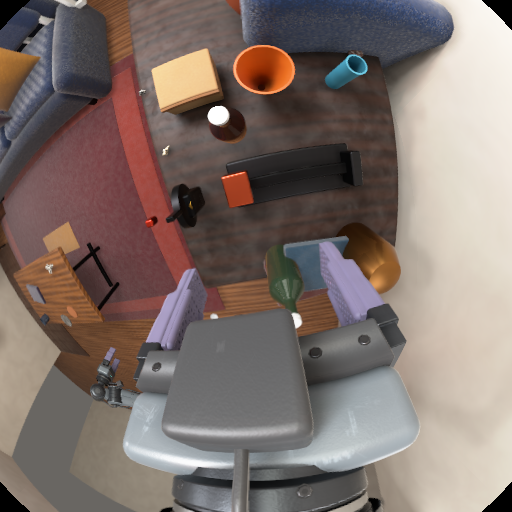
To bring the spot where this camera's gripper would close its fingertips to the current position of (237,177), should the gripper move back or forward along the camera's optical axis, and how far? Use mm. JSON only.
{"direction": "forward", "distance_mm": 275}

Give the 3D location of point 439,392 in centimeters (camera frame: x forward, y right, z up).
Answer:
(42.5, 69.0, -51.3)

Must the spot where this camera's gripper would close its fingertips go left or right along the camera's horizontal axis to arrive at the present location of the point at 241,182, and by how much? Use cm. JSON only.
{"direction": "left", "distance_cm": 3.5}

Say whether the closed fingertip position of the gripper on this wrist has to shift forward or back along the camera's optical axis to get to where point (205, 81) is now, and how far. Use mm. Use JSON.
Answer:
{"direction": "forward", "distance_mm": 163}

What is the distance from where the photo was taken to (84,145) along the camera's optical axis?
1.044 meters

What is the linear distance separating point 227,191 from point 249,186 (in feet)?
0.168

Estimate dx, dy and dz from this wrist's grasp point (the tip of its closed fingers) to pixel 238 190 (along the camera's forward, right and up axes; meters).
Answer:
(0.289, -0.042, 0.159)

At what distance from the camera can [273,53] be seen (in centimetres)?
27.5

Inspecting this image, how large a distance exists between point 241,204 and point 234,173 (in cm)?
7.4

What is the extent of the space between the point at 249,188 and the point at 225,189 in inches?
2.14

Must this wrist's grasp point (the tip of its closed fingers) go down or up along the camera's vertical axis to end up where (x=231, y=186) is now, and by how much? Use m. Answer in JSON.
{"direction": "up", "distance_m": 0.168}

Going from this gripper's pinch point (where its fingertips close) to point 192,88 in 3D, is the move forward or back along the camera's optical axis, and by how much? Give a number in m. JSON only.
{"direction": "forward", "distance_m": 0.169}

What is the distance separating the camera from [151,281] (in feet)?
5.422

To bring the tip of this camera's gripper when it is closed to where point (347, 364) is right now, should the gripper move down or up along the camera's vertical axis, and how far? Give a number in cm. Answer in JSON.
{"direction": "down", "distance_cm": 2.3}

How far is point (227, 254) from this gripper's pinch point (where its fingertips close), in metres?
0.490

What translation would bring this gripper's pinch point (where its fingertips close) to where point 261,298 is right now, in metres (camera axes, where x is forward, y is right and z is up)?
(1.642, 0.046, -0.366)

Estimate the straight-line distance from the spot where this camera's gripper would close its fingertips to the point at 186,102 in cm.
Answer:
42.7

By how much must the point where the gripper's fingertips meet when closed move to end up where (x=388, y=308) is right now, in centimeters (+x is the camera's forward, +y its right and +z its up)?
(-8.1, 5.7, -1.2)

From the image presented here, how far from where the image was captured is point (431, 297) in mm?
535

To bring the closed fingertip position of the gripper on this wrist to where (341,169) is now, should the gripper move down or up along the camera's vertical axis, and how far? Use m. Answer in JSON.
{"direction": "up", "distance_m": 0.233}
